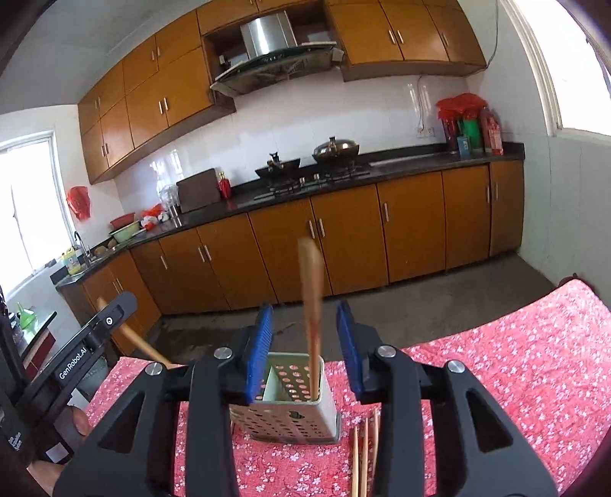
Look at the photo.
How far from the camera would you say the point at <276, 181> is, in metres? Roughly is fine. 1.5 m.
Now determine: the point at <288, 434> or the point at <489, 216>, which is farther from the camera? The point at <489, 216>.
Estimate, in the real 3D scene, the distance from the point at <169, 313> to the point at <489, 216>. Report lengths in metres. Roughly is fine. 2.6 m.
